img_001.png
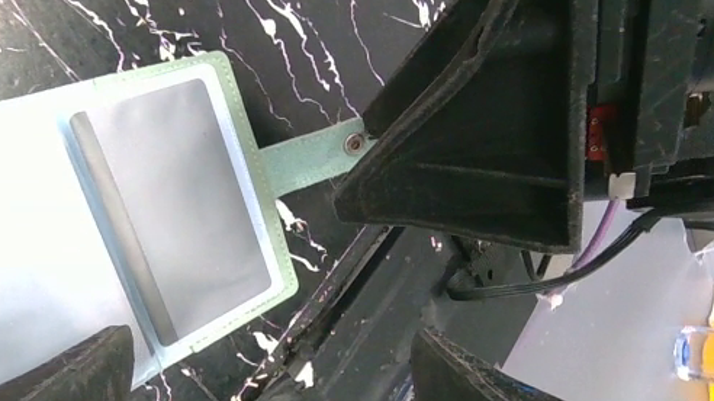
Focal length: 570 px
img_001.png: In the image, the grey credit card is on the left.
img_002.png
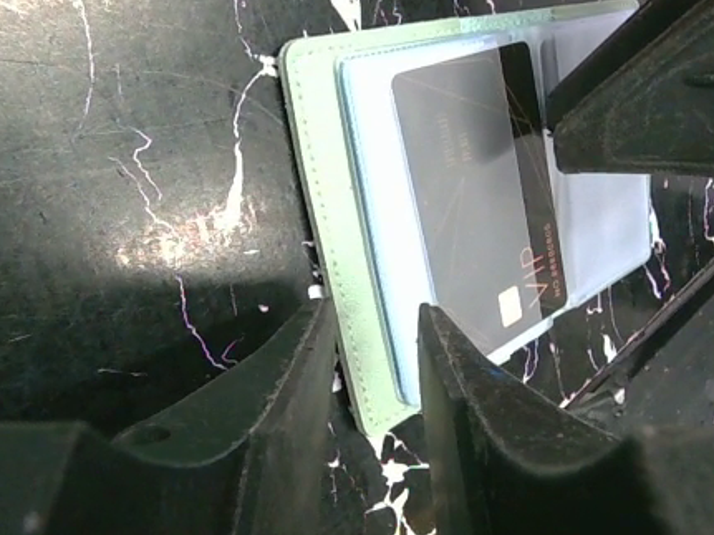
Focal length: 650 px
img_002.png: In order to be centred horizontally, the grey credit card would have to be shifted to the left.
